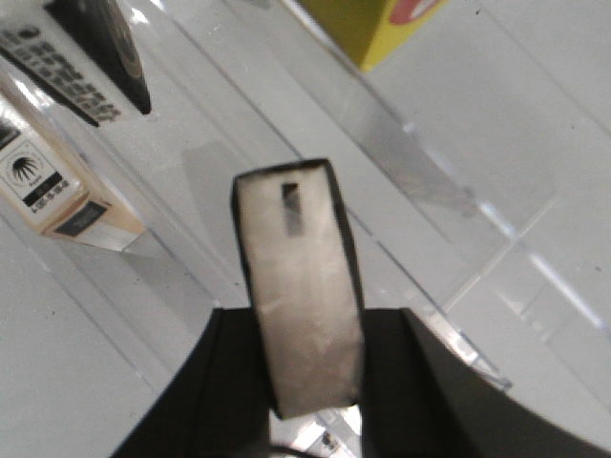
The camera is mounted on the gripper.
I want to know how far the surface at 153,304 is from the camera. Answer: That's 24.5 cm.
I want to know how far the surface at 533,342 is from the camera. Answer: That's 25.8 cm.
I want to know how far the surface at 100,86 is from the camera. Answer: That's 15.2 cm.
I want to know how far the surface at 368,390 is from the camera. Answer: That's 8.9 cm.
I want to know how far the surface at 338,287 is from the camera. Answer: That's 9.1 cm.
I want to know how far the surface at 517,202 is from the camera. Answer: That's 26.8 cm.
